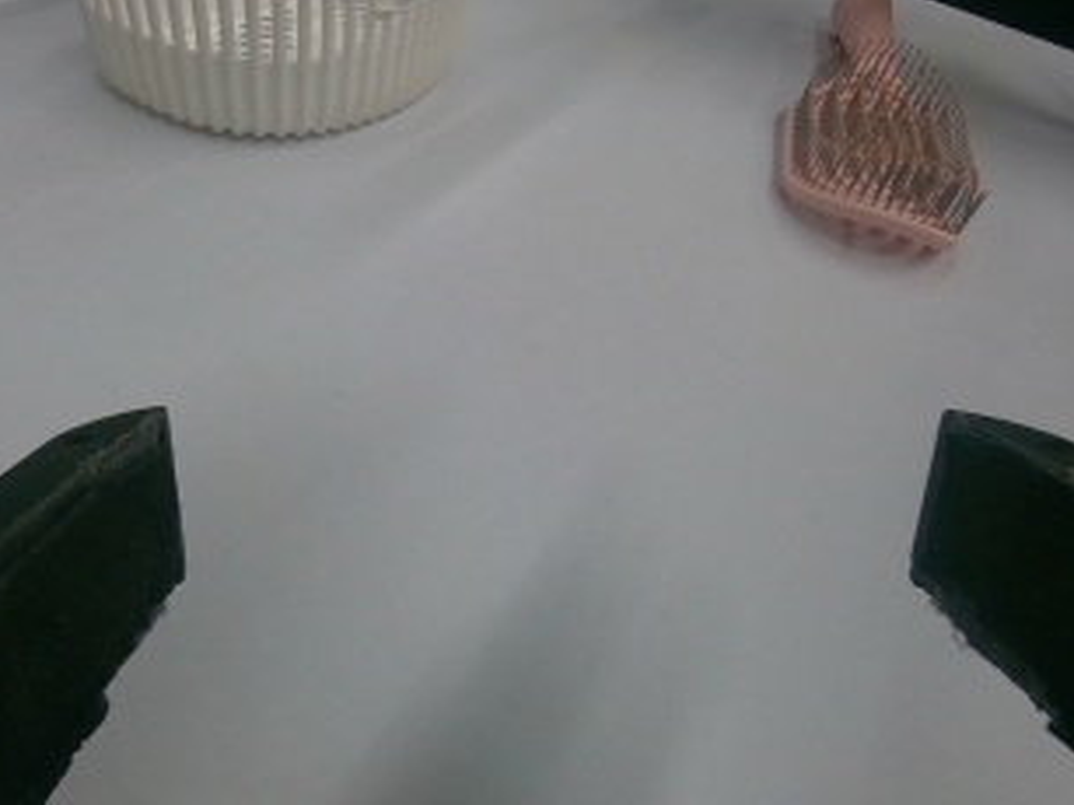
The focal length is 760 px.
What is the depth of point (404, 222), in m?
0.26
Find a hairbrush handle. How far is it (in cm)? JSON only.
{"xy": [862, 22], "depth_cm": 40.0}
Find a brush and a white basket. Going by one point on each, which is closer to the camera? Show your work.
Brush: pixel (879, 169), depth: about 30.0 cm
White basket: pixel (271, 50), depth: about 24.3 cm
Depths: 24.3 < 30.0
Answer: white basket
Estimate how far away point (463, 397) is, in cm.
21.1
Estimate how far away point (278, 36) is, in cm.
24.0
